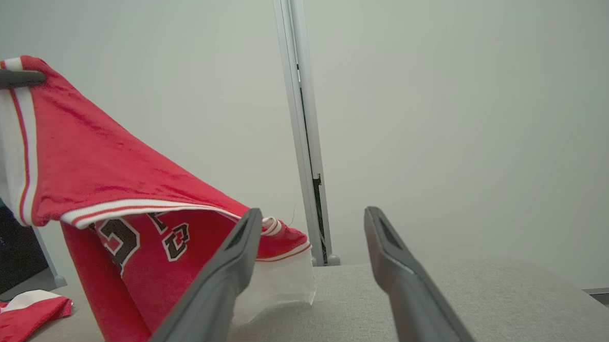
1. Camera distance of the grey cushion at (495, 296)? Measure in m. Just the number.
0.335
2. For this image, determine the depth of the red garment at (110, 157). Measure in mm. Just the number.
223
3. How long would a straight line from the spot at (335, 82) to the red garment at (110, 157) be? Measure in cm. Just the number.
57.1
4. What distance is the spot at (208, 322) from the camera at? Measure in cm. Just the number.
6.1
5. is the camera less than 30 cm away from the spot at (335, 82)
Nope.
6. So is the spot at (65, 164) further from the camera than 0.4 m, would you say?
Nope.
